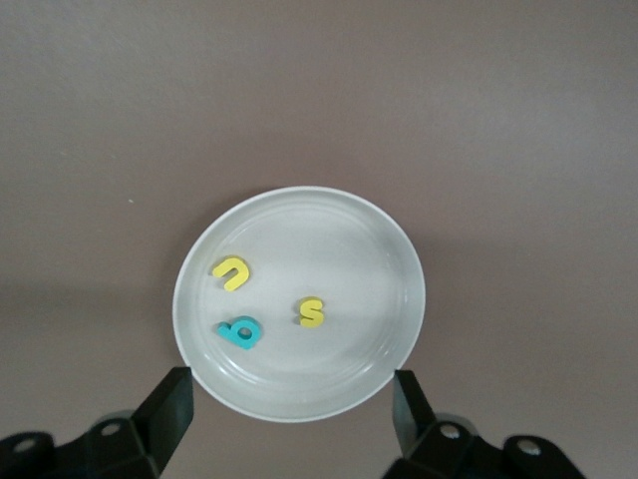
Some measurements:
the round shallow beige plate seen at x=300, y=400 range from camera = 0.337 m
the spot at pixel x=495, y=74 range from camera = 0.310 m
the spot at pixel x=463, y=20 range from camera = 0.295 m
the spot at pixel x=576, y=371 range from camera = 0.402 m
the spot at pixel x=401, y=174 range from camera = 0.316 m
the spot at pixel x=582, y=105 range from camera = 0.331 m
